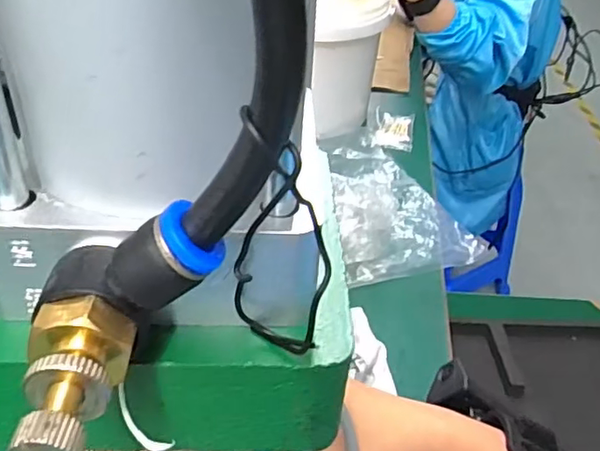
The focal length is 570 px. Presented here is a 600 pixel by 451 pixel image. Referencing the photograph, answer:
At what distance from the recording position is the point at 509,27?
94.0 centimetres

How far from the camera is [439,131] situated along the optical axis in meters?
1.247

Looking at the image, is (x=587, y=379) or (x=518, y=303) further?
(x=518, y=303)

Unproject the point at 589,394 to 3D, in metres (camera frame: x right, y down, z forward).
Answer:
(0.392, 0.228, 0.803)

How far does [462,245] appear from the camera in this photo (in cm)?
64.2

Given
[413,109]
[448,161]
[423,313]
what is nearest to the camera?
[423,313]

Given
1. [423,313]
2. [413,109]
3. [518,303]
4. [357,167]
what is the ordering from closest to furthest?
[423,313], [357,167], [413,109], [518,303]

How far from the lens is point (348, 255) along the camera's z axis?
586 millimetres

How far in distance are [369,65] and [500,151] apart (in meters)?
0.576

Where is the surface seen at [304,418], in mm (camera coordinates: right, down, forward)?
(1, 44, 135)

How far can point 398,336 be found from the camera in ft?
1.791

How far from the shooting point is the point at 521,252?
87.24 inches

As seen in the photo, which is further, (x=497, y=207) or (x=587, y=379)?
(x=497, y=207)

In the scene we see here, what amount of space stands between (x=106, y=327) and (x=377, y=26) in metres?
0.710

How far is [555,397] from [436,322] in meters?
0.414

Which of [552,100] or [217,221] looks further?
[552,100]

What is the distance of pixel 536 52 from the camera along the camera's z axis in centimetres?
114.5

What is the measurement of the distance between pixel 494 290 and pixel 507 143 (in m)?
0.491

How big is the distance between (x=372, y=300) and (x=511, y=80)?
2.611 feet

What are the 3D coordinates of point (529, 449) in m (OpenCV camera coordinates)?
(0.109, 0.107, 0.283)

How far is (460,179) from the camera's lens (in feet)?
4.216

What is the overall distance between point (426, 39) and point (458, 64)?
3.05 inches

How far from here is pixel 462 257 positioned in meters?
0.627
